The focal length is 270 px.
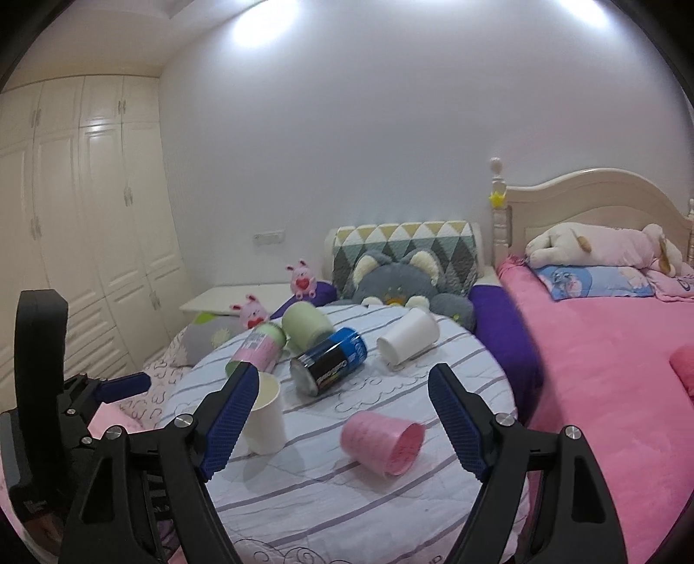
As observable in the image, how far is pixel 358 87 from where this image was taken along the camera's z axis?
1047mm

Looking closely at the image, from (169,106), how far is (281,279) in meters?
1.786

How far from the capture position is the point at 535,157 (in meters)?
0.900

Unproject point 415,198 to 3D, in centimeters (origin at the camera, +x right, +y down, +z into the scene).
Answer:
(35.8, -48.5, 121.2)

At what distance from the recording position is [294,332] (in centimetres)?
48.9

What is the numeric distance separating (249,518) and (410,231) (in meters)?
1.211

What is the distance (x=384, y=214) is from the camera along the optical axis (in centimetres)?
130.1

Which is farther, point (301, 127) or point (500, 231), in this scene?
point (301, 127)

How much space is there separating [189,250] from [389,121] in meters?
1.740

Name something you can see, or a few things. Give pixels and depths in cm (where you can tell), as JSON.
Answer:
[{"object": "wardrobe", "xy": [87, 218]}, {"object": "pink cup", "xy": [384, 439], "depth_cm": 22.5}]

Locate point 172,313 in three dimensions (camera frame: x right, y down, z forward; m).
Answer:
(-1.386, 0.130, 1.867)

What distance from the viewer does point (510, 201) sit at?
1014 millimetres

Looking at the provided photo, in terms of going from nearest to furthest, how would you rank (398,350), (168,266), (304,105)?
(398,350)
(304,105)
(168,266)

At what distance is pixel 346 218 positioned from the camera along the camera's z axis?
1377 mm

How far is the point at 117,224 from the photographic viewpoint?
1.360 metres

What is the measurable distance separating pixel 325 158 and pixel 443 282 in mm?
868

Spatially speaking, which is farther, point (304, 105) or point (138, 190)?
point (138, 190)

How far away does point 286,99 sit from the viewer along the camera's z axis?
1.183 meters
